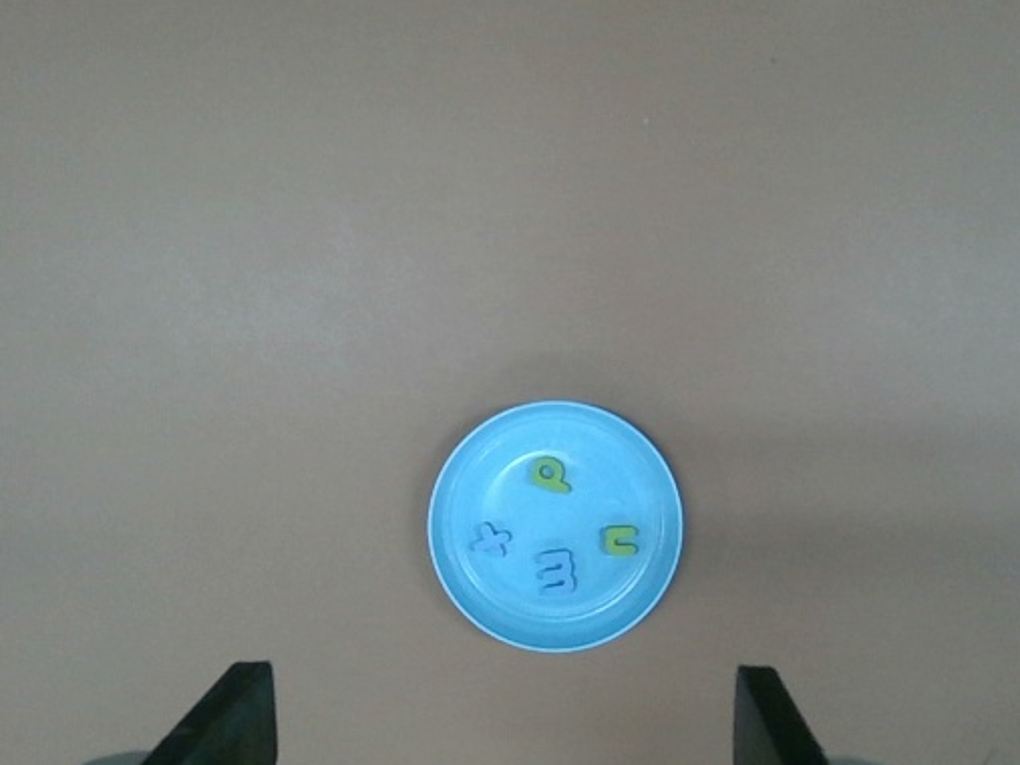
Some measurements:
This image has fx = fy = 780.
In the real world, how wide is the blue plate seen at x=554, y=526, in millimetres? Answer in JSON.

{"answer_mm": 199}

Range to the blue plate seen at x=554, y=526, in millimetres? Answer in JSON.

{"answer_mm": 633}

